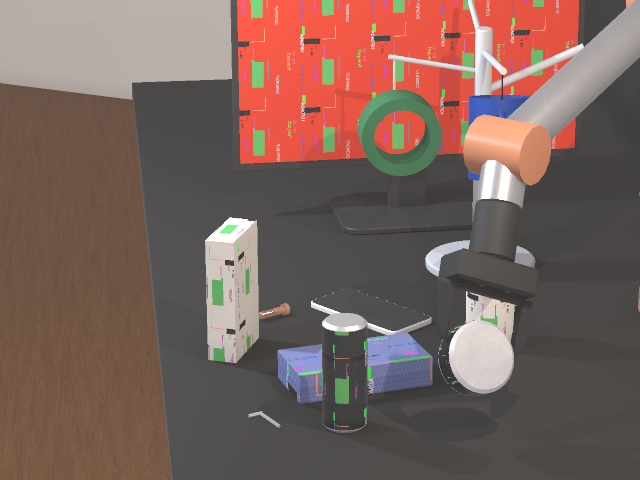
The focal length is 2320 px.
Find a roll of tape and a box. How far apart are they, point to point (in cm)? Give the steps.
Roll of tape: at (412, 157), depth ~ 316.2 cm
Box: at (232, 289), depth ~ 289.4 cm
Difference across the image ~ 29.3 cm
Depth difference = 316.2 - 289.4 = 26.8 cm
Distance = sqrt(difference across the image**2 + depth difference**2) = sqrt(29.3**2 + 26.8**2) = 39.7 cm
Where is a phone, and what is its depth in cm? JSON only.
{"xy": [373, 311], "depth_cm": 307.2}
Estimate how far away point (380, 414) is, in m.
2.773
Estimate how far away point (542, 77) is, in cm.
342.7
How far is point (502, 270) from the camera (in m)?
2.689
